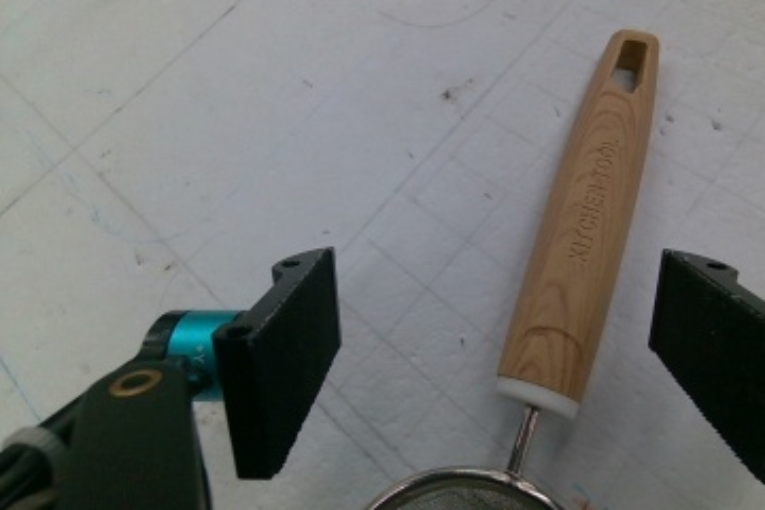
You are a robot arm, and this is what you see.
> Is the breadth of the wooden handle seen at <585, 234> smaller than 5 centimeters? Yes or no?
yes
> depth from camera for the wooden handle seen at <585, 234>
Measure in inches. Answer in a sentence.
The wooden handle seen at <585, 234> sits 4.6 inches from the camera.
